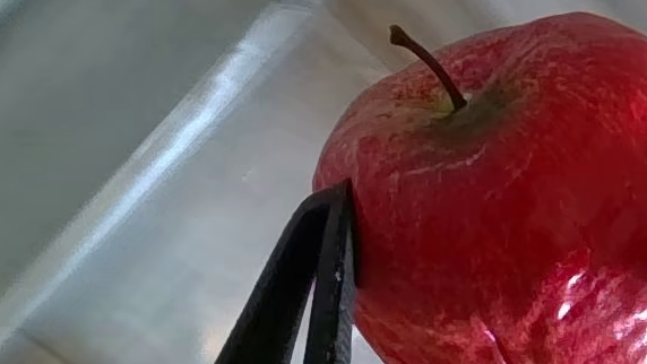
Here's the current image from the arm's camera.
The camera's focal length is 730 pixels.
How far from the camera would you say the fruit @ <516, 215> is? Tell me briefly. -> Around 10.7 cm.
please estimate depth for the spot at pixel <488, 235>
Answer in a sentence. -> Its depth is about 10.9 cm.
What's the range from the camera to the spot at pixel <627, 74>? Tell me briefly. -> Depth: 11.5 cm.
